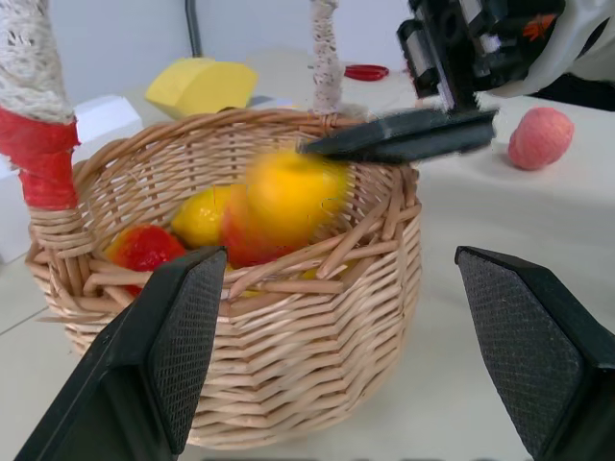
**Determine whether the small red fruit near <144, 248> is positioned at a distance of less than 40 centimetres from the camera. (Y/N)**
Y.

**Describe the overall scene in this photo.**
A woven wicker basket holding red and yellow fruit sits on a pale surface, with the dark fingers of a gripper in the foreground. Another robotic gripper reaches in from the upper right, over the basket's rim. Behind them are a yellow object, a red looped item and a pinkish-red round fruit.

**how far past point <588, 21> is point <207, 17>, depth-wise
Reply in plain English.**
Behind point <588, 21>, at a greater camera distance, sits point <207, 17>, by 80.7 centimetres.

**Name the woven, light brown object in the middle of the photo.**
A wicker basket

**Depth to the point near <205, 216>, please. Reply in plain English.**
The camera sees the point near <205, 216> at a depth of 27.2 centimetres.

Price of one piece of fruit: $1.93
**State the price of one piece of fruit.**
$1.93

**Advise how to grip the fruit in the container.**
Gently, without squeezing hard

